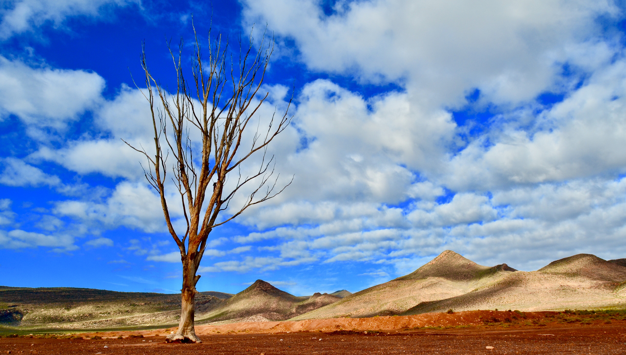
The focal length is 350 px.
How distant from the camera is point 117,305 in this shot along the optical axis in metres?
73.6

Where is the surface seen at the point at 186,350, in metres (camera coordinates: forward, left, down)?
(10.06, 3.62, 4.94)

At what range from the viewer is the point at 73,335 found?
25.1 meters

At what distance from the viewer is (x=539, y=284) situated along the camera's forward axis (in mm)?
45438

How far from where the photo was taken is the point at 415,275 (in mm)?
69062

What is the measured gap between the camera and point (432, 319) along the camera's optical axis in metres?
28.5

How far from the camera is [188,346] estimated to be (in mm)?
11305

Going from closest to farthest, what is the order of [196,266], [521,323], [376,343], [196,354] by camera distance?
[196,354], [376,343], [196,266], [521,323]

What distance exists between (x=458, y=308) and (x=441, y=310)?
1880 mm

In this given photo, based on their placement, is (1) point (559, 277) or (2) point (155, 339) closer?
(2) point (155, 339)

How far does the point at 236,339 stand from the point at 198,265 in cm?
462

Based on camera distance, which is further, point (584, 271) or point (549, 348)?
point (584, 271)

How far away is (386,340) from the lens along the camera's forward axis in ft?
44.7

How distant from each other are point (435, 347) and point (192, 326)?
8.95 m

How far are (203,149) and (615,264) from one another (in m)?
65.3

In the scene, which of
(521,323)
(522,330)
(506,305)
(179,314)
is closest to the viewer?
(522,330)

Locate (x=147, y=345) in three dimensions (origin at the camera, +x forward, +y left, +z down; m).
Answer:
(12.35, 5.82, 5.89)

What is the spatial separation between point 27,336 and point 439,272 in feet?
202

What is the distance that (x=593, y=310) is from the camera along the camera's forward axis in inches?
1251

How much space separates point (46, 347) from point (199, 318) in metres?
69.0

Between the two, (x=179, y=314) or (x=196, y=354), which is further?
(x=179, y=314)

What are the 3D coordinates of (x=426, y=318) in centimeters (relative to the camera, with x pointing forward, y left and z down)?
(2894, -931, 1155)

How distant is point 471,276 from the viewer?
62.2 m
